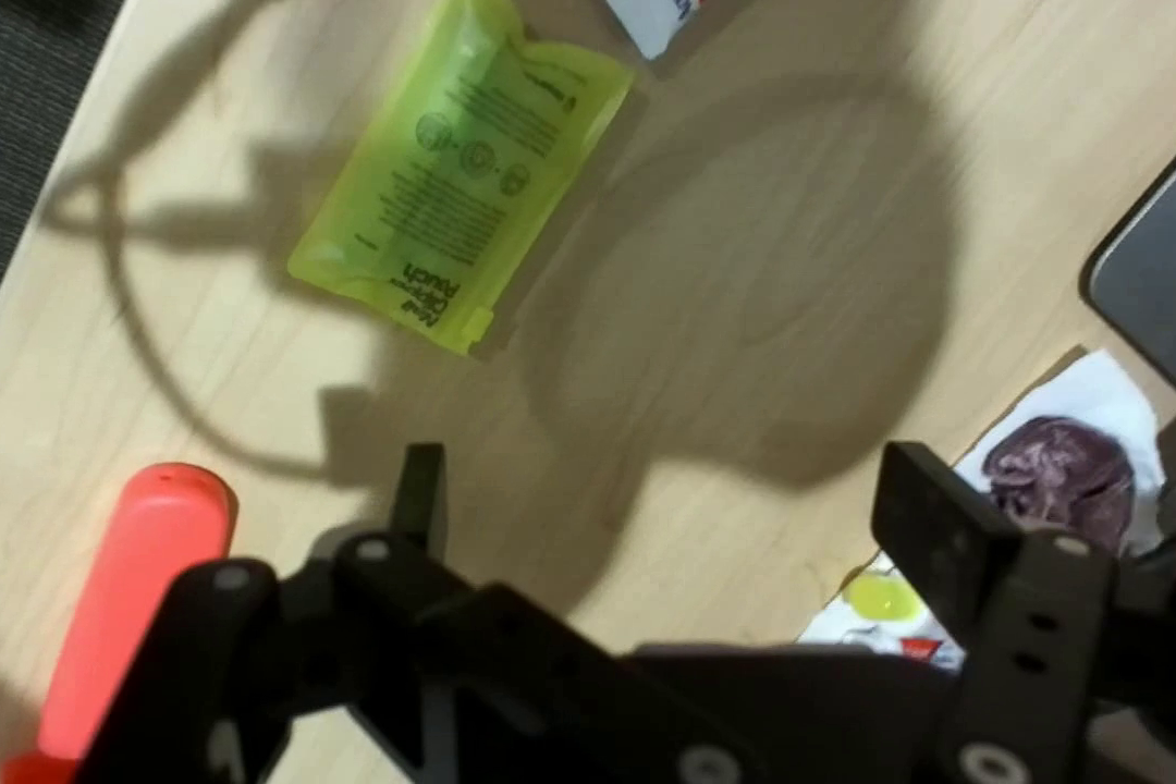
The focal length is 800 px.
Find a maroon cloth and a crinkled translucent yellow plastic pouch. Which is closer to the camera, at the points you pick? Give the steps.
Maroon cloth: pixel (1060, 472), depth ≈ 34.7 cm
Crinkled translucent yellow plastic pouch: pixel (484, 134), depth ≈ 21.9 cm
Compare the depths: 21.9 < 34.7
Closer to the camera: crinkled translucent yellow plastic pouch
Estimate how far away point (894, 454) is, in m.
0.15
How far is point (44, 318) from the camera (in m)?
0.22
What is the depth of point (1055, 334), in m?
0.34
